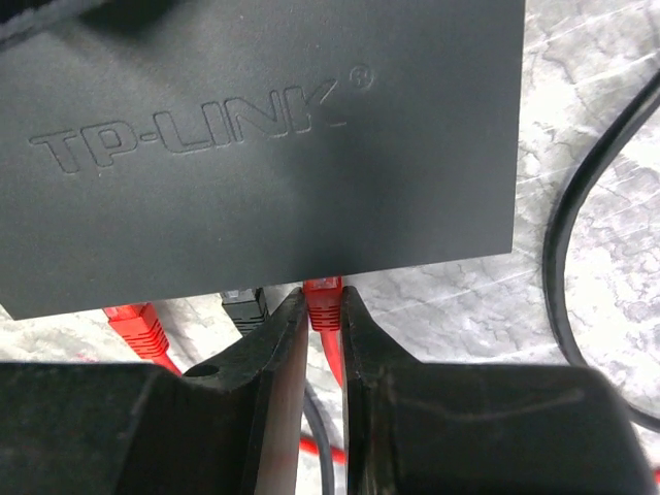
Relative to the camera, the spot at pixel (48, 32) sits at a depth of 0.090 metres.
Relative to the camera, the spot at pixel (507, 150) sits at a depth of 0.104 metres.
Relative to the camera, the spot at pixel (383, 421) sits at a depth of 0.035 metres.
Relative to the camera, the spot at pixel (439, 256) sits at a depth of 0.121 metres.
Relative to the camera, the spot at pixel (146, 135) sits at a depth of 0.102 metres.
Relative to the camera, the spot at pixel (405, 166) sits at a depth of 0.106 metres.
